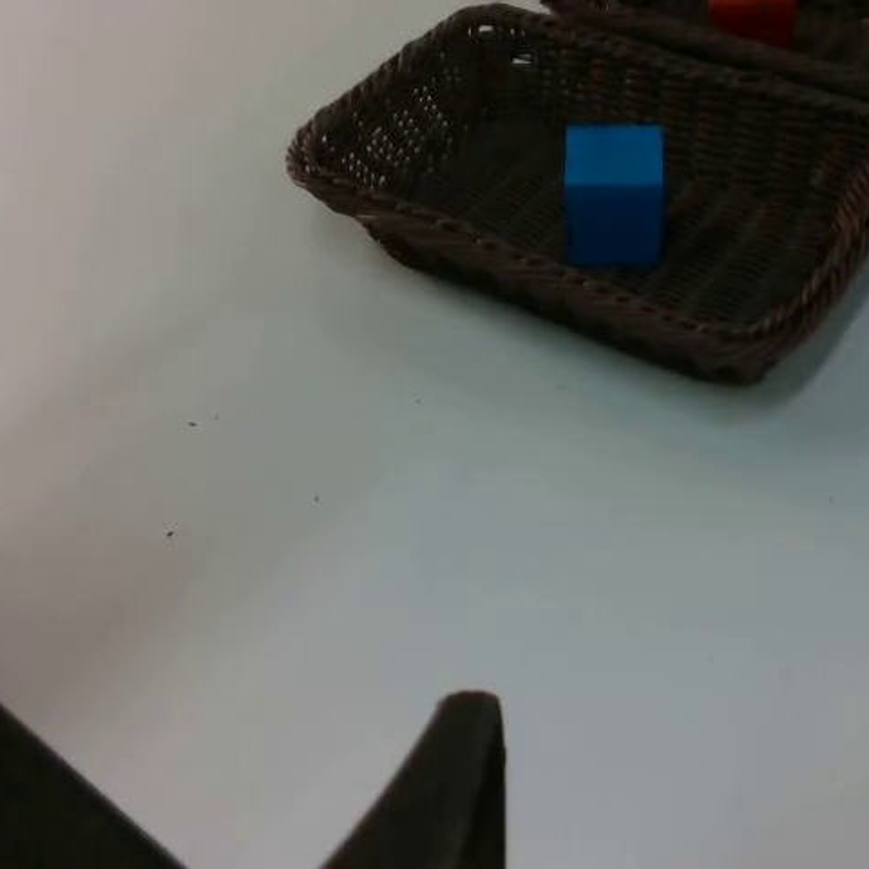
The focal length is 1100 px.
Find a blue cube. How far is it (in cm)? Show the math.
Location: (612, 192)
Opposite edges: (614, 125), (614, 265)
Apparent size = 265 - 125 = 140 px
Real size ≈ 6.9 cm
Depth = focal length × real size / apparent size = 1100 × 6.9 / 140 = 54.2 cm
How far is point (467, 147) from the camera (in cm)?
64.5
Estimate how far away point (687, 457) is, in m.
0.50
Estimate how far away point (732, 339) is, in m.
0.47
